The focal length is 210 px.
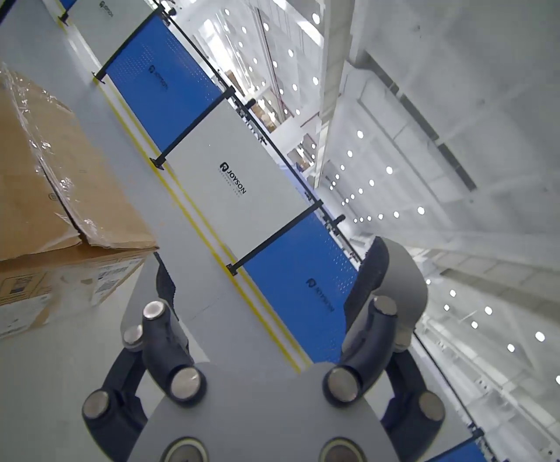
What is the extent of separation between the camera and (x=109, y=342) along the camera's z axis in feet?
1.06

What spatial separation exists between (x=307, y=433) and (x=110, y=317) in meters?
0.42

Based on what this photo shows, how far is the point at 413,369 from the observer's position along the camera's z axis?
7.2cm

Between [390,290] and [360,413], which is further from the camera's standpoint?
[390,290]

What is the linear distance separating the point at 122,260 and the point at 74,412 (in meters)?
0.19

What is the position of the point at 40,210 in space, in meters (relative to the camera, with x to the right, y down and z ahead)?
(-0.227, -0.022, 0.192)

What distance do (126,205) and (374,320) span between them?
0.35 m

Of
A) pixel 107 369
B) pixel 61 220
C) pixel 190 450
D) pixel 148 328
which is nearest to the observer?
pixel 190 450

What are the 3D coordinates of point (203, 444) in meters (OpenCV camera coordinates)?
(-0.016, 0.048, 0.045)

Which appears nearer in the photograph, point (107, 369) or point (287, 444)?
point (287, 444)

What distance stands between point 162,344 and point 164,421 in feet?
0.08

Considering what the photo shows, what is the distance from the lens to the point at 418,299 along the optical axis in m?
0.08

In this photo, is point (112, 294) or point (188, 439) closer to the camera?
point (188, 439)

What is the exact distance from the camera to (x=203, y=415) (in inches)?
1.97

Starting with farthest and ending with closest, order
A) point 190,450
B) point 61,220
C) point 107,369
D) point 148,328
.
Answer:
point 107,369 > point 61,220 > point 148,328 > point 190,450

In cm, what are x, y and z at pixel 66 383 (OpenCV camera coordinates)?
(-26.2, 19.1, 24.8)

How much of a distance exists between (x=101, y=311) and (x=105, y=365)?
8.6 cm

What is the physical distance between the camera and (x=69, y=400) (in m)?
0.24

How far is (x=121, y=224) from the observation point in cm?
27.4

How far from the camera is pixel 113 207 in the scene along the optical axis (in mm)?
279

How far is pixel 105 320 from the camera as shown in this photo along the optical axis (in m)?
0.34

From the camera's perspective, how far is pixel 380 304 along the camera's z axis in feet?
0.24

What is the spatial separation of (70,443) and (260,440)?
0.34m
